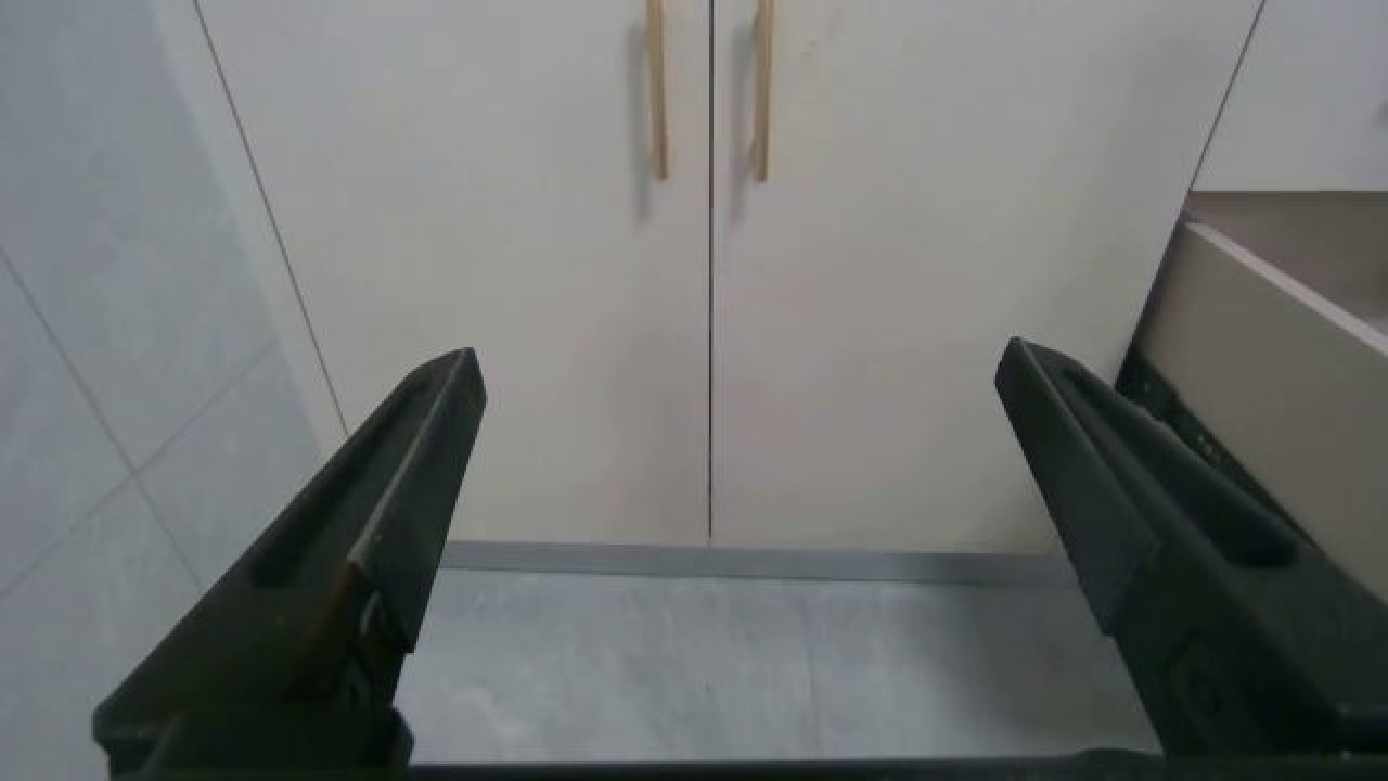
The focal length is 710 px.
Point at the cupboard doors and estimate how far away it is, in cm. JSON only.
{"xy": [870, 259], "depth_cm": 63.7}
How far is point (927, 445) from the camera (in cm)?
75.9
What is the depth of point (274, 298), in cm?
68.7
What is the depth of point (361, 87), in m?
0.573
